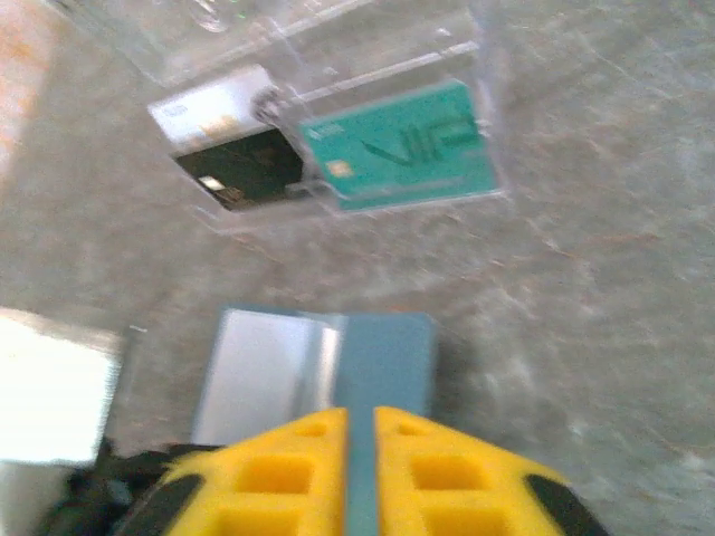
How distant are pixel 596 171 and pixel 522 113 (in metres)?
0.049

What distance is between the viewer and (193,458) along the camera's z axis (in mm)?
173

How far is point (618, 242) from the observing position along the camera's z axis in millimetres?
176

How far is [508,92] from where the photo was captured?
224mm

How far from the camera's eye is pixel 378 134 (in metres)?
0.207

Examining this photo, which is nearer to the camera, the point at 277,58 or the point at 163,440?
the point at 277,58

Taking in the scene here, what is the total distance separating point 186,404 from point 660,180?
10.90 inches

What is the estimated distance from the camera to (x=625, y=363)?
0.163 m

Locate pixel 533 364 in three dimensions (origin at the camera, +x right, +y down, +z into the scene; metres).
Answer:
(0.070, 0.041, 0.178)

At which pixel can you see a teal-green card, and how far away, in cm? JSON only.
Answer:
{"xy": [402, 151], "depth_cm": 20.9}

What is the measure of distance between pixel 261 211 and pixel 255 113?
0.069 m

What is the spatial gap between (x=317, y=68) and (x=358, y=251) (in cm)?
9.8

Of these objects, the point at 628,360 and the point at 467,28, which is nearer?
the point at 628,360

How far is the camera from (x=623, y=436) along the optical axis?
156mm

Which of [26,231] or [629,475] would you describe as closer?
[629,475]

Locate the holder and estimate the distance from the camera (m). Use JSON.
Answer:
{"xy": [385, 352], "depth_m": 0.183}

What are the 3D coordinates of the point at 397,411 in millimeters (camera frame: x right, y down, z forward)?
(7, 29, 87)

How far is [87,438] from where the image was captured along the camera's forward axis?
13.0 centimetres

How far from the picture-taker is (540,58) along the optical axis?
221 mm
